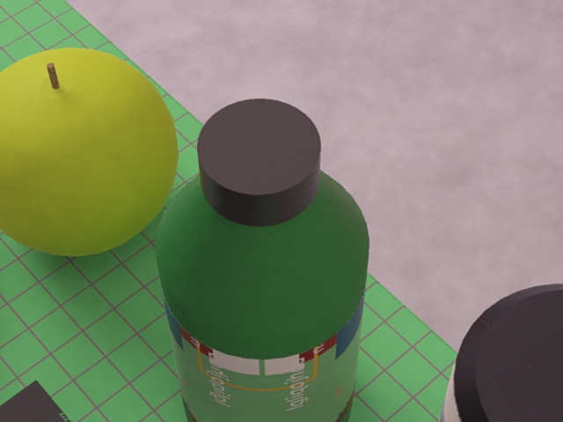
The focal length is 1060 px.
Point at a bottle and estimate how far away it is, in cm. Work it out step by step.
Pixel: (263, 272)
Endpoints: (157, 260), (368, 260)
Size in the image = 368 − 157 = 211 px
Actual size ≈ 5.7 cm
Depth = focal length × actual size / size in the image = 1060 × 5.7 / 211 = 28.6 cm
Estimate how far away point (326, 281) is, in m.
0.272
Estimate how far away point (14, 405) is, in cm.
33.6
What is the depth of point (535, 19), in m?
1.351
